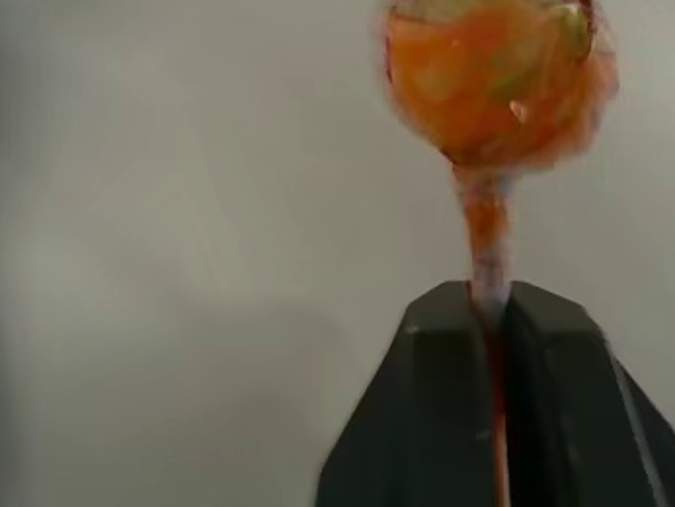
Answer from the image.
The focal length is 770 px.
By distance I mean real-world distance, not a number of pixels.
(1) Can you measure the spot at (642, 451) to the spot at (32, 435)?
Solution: 74 millimetres.
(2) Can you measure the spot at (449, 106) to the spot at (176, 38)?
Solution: 56 millimetres.
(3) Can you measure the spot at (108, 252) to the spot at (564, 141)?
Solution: 63 millimetres.
